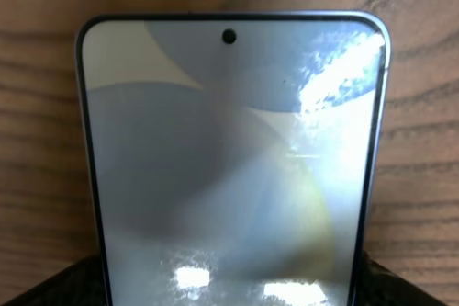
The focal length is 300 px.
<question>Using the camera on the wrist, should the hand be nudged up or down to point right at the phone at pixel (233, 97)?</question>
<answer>up</answer>
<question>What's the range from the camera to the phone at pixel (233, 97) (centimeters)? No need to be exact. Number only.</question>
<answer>7</answer>
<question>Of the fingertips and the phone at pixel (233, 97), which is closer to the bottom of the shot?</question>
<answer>the fingertips</answer>
